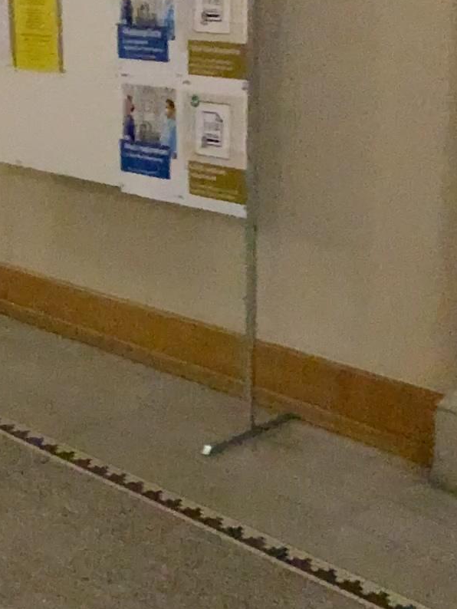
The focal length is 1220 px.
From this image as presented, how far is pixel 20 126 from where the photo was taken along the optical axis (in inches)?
176

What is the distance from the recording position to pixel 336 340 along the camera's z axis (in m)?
3.93

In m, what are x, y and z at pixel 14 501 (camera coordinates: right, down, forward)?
(-0.61, 0.56, 3.46)

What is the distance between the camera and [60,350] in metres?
4.71

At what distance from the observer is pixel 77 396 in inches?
166

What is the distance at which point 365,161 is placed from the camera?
373cm

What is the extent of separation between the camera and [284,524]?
3.32 meters

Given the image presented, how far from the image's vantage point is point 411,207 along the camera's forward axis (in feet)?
11.9

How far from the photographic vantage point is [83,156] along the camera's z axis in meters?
4.20

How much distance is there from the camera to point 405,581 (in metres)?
3.03

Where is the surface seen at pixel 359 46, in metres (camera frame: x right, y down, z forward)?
(0.39, -0.78, 3.67)
